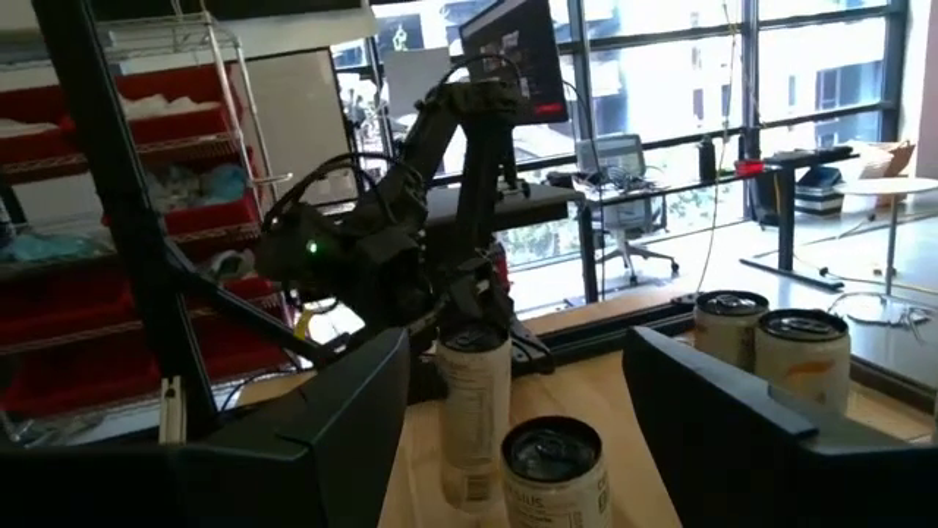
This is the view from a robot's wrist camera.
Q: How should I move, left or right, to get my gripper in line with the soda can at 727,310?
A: Right.
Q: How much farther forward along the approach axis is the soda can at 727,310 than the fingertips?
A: About 24.9cm.
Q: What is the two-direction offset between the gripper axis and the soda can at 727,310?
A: Right 18.9cm, down 11.4cm.
